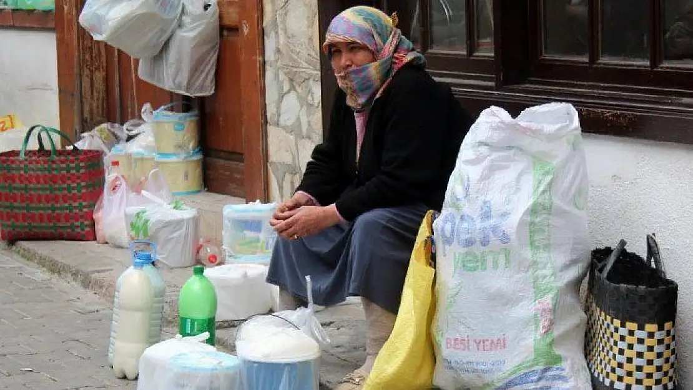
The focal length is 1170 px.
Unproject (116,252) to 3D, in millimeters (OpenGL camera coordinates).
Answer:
(-1385, -346, -7066)

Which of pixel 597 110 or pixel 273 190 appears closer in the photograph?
pixel 597 110

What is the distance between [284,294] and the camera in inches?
186

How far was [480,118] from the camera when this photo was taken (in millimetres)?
3998

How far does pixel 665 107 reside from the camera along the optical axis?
410 cm

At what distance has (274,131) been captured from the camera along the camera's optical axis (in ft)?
21.9

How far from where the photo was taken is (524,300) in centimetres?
382

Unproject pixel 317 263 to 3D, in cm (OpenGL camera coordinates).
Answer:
(-11, -27, -458)

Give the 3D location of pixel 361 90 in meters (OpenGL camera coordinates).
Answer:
(0.06, 0.40, -4.45)

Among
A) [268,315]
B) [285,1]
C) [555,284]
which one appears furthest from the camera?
[285,1]

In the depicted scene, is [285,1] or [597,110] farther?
[285,1]

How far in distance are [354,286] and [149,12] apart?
148 inches

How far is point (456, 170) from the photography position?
4016 millimetres

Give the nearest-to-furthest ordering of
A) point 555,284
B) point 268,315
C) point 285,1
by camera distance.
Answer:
1. point 555,284
2. point 268,315
3. point 285,1

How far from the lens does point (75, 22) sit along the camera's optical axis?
9.07 m

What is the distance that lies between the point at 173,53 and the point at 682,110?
13.8 ft

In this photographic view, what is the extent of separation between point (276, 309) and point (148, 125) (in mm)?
3162

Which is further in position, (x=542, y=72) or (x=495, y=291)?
(x=542, y=72)

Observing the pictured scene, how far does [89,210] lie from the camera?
24.2ft

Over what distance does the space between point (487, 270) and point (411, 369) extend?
0.45 metres

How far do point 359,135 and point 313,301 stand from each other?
675 mm

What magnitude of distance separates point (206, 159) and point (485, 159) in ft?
14.1

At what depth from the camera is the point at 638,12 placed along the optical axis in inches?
171
